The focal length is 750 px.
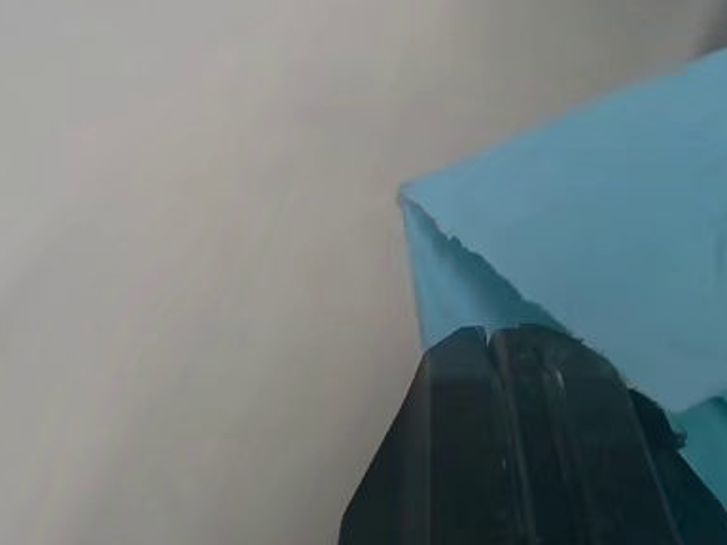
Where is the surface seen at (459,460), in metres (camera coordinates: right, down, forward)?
(0.008, 0.016, 0.061)

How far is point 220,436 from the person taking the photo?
0.134 m

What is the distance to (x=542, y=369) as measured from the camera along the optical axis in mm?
69

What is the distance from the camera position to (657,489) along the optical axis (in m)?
0.058

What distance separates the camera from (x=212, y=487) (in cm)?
12.8

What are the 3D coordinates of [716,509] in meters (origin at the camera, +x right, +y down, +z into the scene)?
(0.029, 0.020, 0.058)

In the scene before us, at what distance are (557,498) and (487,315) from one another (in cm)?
3.4

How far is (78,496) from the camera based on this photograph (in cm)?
13.3

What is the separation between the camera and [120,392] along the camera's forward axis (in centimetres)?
14.4

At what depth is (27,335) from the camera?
0.153 meters

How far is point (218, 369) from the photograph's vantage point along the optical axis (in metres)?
0.141

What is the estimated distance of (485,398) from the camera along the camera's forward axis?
0.218ft

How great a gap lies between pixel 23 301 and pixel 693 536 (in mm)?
139

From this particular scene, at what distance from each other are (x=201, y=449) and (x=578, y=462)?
87 millimetres

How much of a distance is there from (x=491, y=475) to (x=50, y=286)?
0.123 m

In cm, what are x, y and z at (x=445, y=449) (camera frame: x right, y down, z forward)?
(0.7, 1.5, 6.2)
